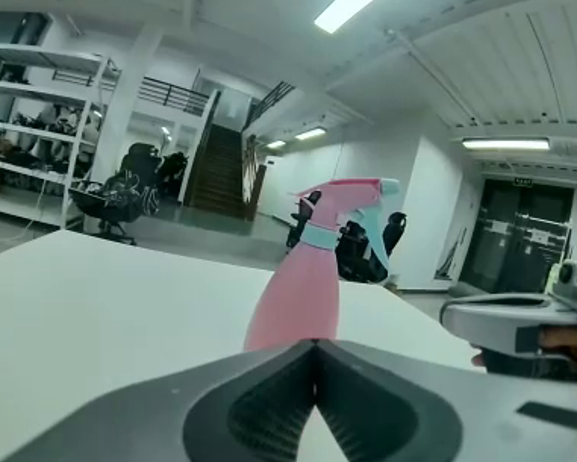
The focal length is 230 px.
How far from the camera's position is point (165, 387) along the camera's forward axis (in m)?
0.06

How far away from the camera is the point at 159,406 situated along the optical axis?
5.2cm

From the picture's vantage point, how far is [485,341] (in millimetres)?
118

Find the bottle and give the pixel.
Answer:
(291, 297)

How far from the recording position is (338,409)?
8.4 centimetres

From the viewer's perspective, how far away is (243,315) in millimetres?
315
